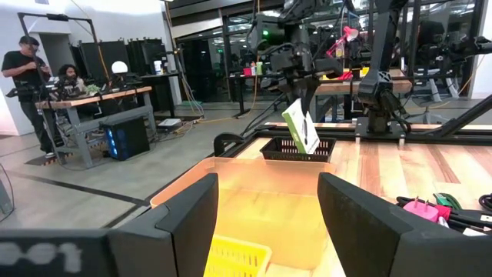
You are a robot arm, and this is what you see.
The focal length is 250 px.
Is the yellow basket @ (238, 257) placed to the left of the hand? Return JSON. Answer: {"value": true}
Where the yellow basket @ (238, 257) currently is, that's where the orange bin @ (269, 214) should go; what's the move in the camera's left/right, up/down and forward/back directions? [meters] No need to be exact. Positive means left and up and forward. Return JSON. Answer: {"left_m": 0.05, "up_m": -0.01, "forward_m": -0.14}
